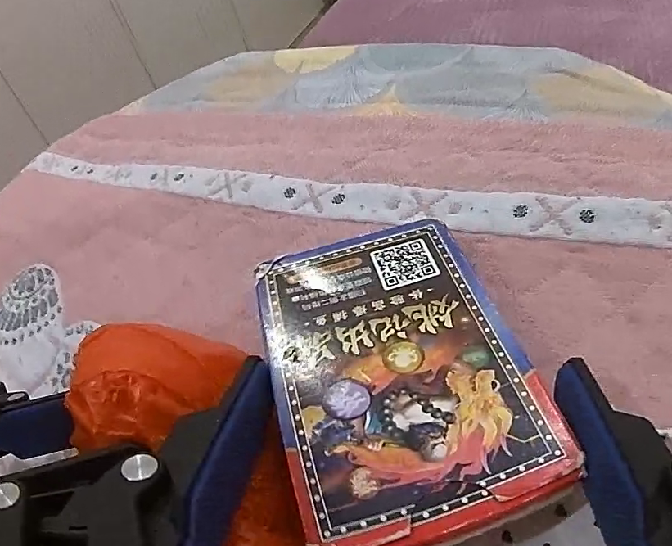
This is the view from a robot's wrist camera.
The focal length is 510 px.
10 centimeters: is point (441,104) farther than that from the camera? yep
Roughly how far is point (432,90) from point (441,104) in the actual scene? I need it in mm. 14 millimeters
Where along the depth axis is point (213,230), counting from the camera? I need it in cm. 20.6 centimeters
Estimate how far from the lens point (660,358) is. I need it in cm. 11.6 centimeters
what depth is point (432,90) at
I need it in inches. 8.6 inches
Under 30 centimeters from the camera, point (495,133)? yep
